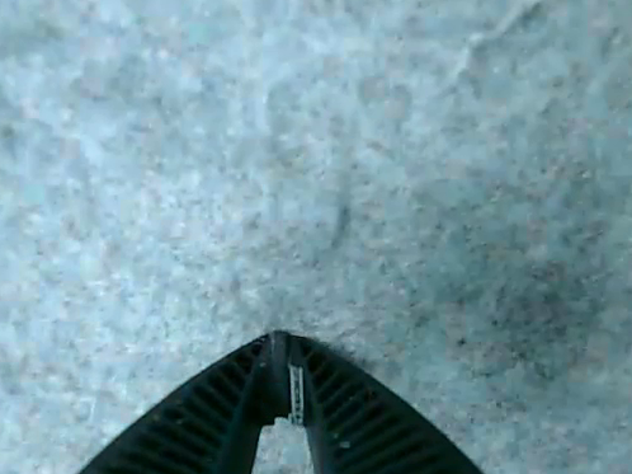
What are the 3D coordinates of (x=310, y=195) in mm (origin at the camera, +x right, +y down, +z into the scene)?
(-1, -9, 128)

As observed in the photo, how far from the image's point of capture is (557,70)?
4.74 inches

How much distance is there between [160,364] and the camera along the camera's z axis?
13.9 cm

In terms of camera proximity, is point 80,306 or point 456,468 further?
point 80,306

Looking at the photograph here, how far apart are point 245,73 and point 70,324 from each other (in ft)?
0.236

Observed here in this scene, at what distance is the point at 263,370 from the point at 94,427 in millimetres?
56

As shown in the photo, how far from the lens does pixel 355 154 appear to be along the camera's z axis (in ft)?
0.413

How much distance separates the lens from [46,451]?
14.6cm

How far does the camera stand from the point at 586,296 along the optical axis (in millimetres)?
132

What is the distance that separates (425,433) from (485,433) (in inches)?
2.20

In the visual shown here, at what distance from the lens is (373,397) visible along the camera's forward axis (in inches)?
4.18

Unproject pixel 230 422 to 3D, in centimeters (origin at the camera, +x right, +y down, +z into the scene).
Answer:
(-1.5, 3.2, 10.0)

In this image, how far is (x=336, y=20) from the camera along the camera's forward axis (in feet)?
0.390

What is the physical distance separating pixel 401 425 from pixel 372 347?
0.132ft

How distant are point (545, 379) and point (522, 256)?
0.105 ft

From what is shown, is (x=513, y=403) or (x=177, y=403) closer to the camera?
(x=177, y=403)

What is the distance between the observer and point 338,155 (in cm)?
12.6

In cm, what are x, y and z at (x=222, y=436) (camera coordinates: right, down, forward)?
(-1.6, 3.4, 9.7)

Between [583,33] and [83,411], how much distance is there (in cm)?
14.2

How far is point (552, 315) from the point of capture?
134mm

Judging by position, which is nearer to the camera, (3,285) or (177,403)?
(177,403)
